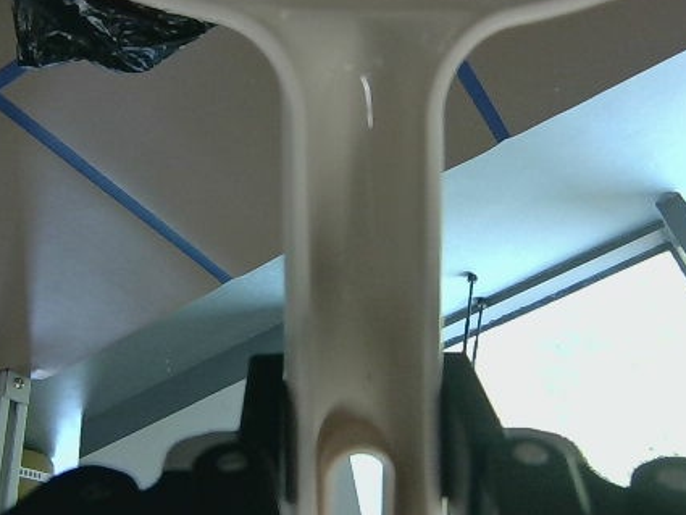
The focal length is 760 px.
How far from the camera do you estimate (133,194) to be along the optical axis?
50.4 cm

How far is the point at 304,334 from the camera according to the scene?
15.1 centimetres

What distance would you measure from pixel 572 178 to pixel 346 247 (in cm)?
168.4

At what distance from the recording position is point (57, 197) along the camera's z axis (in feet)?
1.63

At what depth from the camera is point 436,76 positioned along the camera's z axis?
151 mm

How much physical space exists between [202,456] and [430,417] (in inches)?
2.13

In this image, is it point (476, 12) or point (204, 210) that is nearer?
point (476, 12)

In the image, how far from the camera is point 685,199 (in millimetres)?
1874

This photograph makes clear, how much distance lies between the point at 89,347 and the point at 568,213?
1434 millimetres

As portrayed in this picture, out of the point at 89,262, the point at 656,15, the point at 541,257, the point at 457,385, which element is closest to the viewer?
the point at 457,385

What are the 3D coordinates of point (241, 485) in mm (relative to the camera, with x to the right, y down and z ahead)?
(-14, 31, 104)

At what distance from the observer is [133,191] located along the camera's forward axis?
502 mm

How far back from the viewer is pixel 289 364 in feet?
0.50

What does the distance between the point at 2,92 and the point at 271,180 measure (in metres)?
0.18

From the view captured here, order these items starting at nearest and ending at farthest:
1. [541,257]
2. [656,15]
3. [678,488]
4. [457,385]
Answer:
[678,488] → [457,385] → [656,15] → [541,257]

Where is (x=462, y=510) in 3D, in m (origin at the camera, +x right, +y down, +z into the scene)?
(0.020, 0.043, 0.133)

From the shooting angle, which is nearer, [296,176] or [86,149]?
[296,176]

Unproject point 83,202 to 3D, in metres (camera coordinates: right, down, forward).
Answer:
(-0.176, -0.037, 0.502)

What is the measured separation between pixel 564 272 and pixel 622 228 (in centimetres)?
18.6

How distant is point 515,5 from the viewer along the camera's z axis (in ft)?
0.50

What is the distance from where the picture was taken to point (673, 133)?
1.68 m

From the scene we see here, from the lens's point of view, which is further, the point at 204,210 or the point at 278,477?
the point at 204,210

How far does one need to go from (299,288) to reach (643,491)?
0.233 feet
